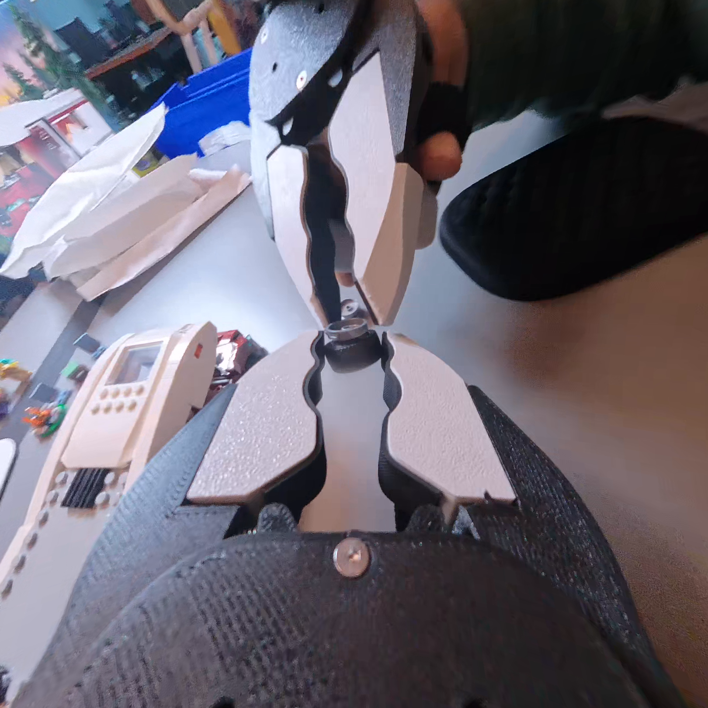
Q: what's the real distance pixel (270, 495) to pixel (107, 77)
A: 388.9 centimeters
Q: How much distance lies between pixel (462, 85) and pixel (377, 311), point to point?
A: 13.9 centimeters
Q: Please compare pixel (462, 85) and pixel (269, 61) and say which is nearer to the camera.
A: Pixel (269, 61)
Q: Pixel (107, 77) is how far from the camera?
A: 245.2 centimeters
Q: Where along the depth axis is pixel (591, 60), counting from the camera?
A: 18.4 centimeters
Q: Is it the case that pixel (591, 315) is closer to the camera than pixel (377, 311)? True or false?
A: False
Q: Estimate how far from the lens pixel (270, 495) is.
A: 6.4 centimeters
